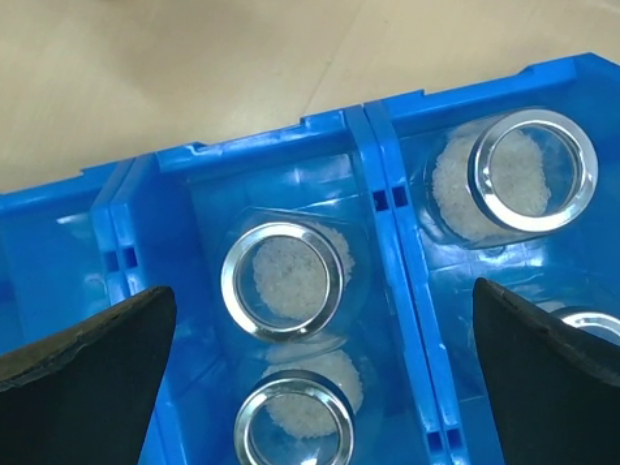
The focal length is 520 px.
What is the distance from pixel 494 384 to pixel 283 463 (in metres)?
0.20

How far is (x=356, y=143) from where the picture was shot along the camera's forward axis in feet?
0.94

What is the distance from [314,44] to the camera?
1.274 feet

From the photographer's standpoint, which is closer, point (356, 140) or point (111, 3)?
point (356, 140)

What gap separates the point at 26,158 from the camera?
1.342 ft

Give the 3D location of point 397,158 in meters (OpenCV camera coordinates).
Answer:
(0.047, -0.040, 0.273)

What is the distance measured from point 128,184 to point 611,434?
0.29m

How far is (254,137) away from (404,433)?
21.5cm

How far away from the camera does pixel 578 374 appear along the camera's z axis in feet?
0.25

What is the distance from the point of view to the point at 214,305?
39.0 cm

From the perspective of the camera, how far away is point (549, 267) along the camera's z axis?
374 millimetres

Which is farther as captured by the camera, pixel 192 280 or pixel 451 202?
pixel 192 280

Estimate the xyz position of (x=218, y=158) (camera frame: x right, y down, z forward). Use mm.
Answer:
(-60, -49, 342)

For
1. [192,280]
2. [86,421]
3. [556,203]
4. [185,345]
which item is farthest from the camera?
[192,280]

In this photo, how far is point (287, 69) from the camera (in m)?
0.39

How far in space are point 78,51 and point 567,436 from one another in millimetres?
428

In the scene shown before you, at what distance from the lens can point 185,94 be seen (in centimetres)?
39.7

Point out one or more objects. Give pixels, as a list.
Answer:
- blue three-part bin [396, 343]
